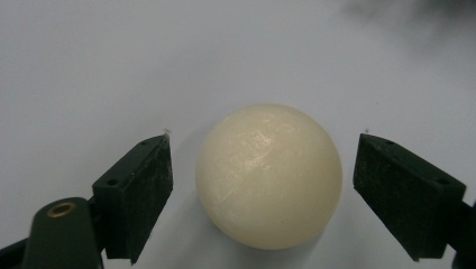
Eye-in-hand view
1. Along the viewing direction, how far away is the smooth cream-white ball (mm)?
104mm
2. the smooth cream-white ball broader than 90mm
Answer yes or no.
no
